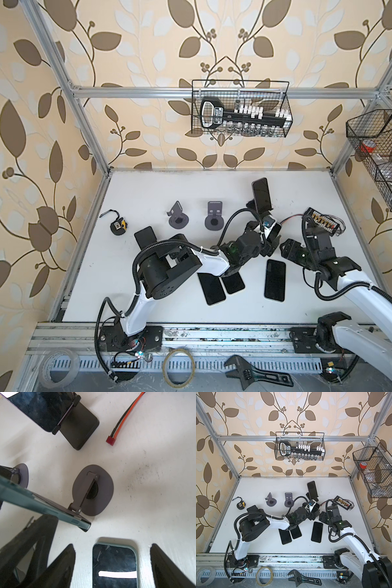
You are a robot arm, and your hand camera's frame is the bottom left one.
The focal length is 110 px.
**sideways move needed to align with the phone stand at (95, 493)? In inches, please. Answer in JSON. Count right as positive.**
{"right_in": -1.0}

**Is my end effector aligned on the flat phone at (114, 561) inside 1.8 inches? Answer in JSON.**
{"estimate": false}

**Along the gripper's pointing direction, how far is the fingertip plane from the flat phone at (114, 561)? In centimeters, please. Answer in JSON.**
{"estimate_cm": 3.6}

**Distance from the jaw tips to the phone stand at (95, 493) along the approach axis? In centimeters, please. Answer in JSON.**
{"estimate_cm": 10.4}

